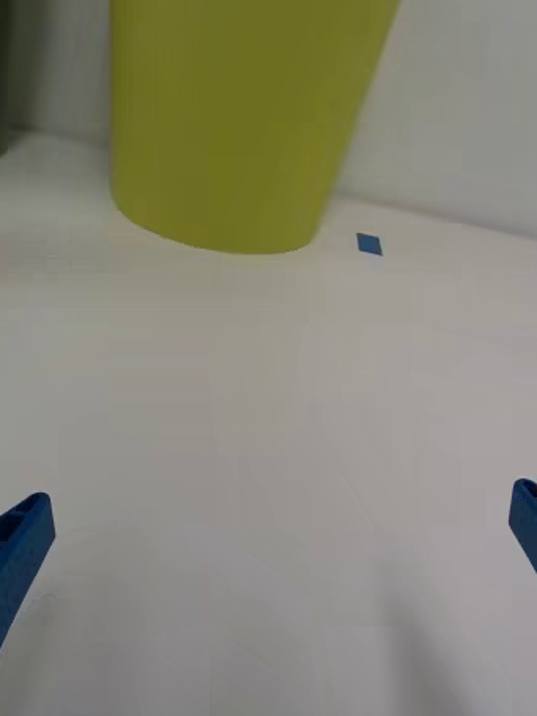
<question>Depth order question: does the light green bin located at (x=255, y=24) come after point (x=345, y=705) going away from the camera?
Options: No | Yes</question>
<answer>Yes</answer>
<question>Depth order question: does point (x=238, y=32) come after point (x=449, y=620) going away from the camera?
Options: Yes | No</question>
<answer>Yes</answer>
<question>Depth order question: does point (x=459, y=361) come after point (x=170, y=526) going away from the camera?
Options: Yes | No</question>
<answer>Yes</answer>
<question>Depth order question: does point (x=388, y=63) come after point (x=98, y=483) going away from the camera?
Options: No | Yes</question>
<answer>Yes</answer>
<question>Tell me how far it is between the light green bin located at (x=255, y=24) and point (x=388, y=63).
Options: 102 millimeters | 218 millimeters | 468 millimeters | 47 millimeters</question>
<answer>218 millimeters</answer>
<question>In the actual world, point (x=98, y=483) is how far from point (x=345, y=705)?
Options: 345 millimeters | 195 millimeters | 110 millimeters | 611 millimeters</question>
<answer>110 millimeters</answer>
